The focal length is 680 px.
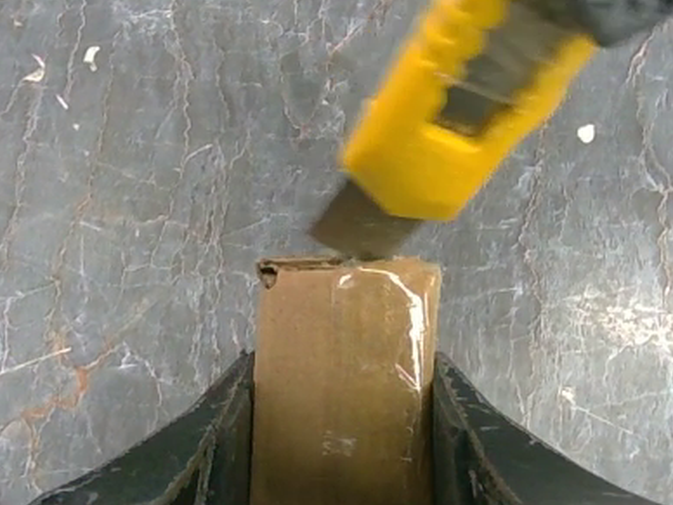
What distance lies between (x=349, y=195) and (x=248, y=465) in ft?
0.158

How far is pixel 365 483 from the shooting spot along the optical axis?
0.373 feet

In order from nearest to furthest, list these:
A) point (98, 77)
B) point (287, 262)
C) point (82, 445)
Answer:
point (287, 262) < point (82, 445) < point (98, 77)

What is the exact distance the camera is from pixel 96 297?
0.877 ft

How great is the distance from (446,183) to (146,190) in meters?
0.196

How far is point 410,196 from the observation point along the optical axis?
0.342ft

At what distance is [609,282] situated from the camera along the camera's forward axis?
245mm

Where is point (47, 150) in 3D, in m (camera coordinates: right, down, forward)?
(-0.118, -0.042, 0.283)

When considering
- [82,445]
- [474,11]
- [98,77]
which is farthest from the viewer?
[98,77]

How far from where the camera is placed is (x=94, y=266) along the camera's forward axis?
270mm

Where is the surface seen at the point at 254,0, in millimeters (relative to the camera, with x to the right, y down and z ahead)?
(-34, -103, 285)

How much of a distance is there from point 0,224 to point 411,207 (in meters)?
0.227

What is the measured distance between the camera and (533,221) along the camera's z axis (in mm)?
253

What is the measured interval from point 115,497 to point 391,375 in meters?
0.056

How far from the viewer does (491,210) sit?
25.6 centimetres

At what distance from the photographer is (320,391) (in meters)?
0.118

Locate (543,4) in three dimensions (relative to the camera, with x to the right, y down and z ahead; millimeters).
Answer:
(24, -29, 80)

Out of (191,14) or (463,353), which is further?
(191,14)

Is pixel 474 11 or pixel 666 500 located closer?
pixel 474 11

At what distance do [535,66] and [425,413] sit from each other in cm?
6.1

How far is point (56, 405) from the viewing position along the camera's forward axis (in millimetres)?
261

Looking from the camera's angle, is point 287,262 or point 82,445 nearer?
point 287,262

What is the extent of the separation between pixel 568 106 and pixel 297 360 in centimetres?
18.6
